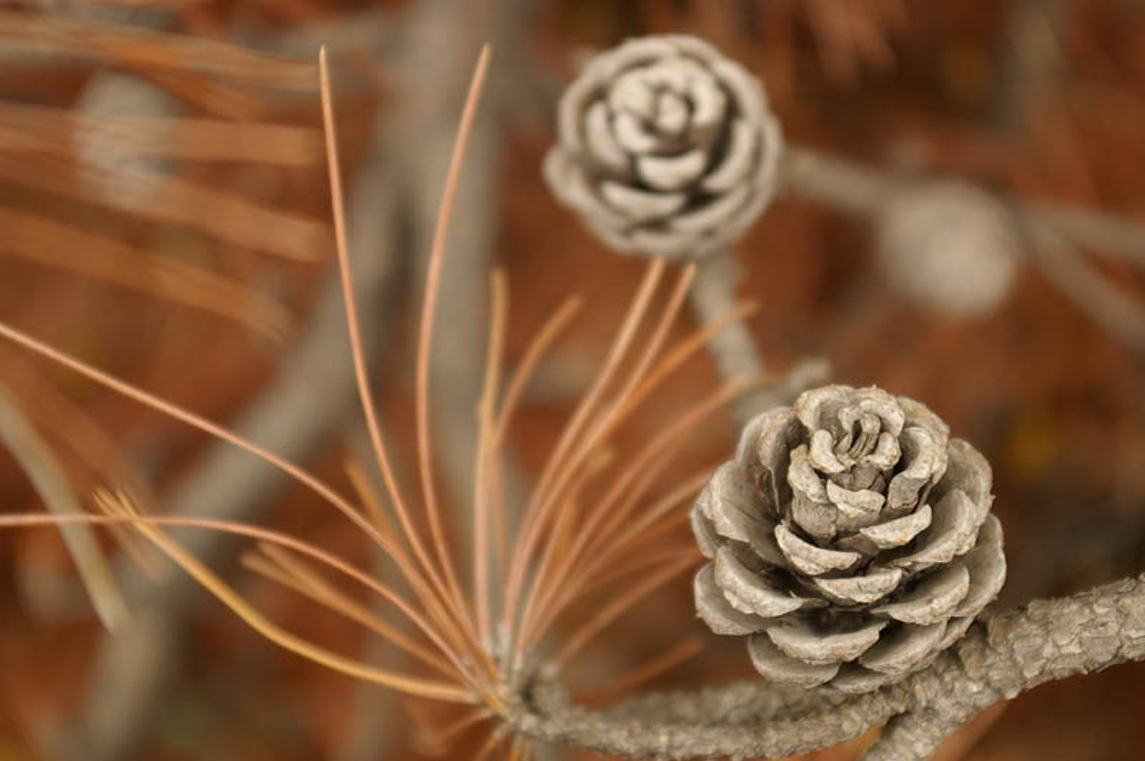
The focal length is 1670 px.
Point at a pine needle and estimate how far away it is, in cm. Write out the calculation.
Position in the image: (281, 632)
Opposite edges: (103, 507), (473, 701)
Span in the image = √((473 - 103)² + (701 - 507)²) = 418 px
True span ≈ 6.6 cm
Depth = focal length · true span / span in the image = 1670 · 6.6 / 418 = 26.4 cm
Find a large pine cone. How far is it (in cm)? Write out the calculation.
Position in the image: (846, 538)
Opposite edges: (703, 618), (986, 464)
Span in the image = √((986 - 703)² + (618 - 464)²) = 322 px
True span ≈ 4.5 cm
Depth = focal length · true span / span in the image = 1670 · 4.5 / 322 = 23.3 cm
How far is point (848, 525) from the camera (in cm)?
23.5
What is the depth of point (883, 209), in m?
0.375
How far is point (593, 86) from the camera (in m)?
0.292
